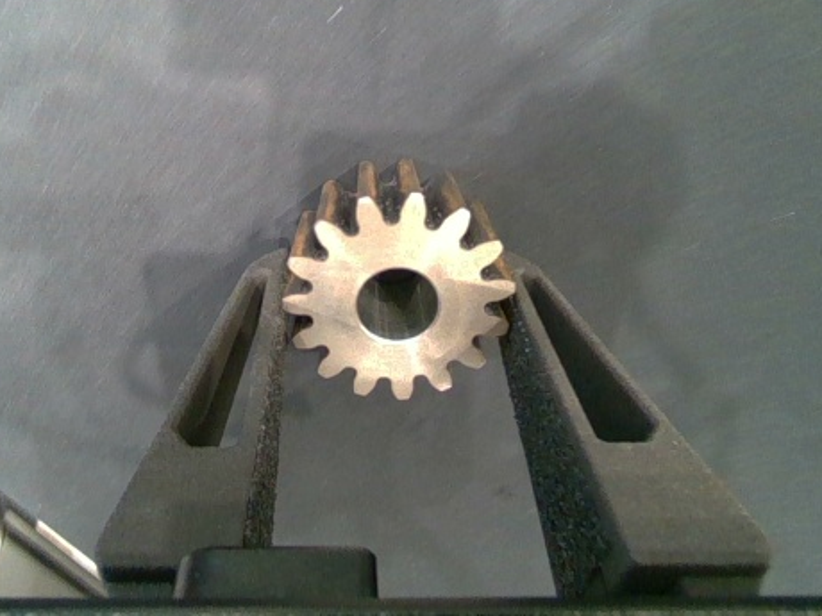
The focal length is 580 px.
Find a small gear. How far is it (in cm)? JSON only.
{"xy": [424, 241], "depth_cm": 9.7}
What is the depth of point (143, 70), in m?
0.113
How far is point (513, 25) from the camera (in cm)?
10.7
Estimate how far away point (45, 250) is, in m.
0.132
